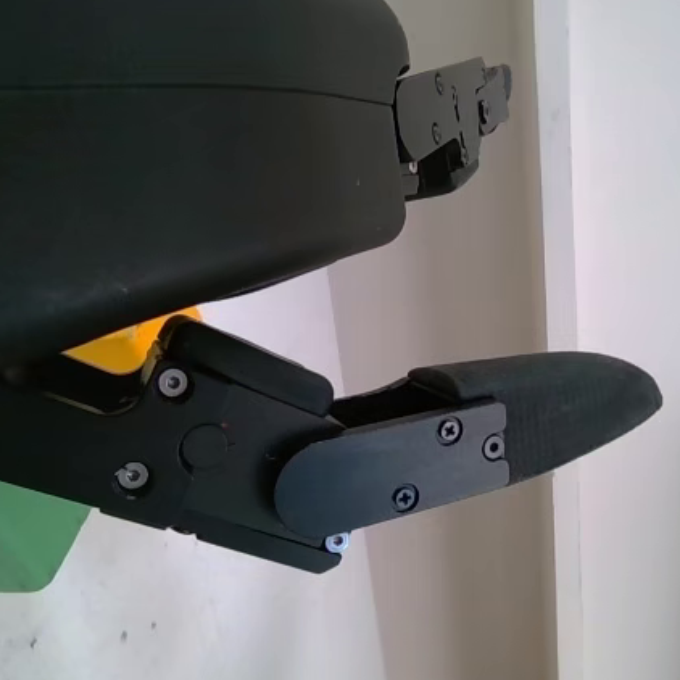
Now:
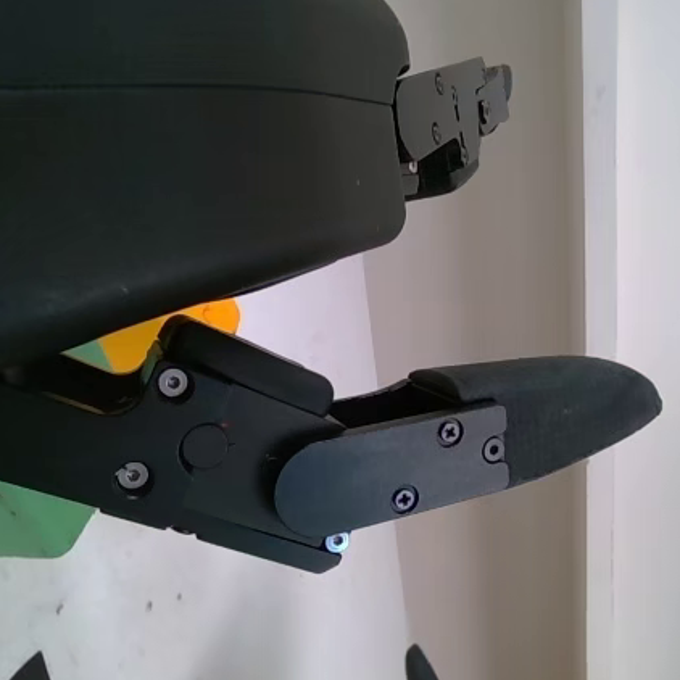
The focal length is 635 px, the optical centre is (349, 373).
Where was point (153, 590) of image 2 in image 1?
[127, 620]
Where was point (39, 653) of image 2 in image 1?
out of view
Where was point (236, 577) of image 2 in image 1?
[210, 603]
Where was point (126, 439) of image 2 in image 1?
on the gripper
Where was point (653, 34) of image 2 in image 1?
[602, 62]
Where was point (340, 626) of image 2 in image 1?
[315, 647]
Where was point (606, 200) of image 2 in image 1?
[563, 220]
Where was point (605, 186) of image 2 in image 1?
[561, 207]
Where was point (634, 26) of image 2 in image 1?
[583, 55]
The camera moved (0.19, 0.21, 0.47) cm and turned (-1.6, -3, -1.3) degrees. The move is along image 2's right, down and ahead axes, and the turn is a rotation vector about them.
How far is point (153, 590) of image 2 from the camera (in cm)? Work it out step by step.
Same point in image 1: (127, 620)
Lens distortion: small
Corrected for the turn = (127, 620) rotated by (1.6, 3, 1.3) degrees = (161, 591)
Shift in x = 161 - 153 = 8 px, too small to triangulate
Depth ~ 27.2 cm
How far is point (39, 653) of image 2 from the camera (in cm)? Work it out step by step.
Same point in image 1: out of view, so can't triangulate
Depth ~ 20.6 cm
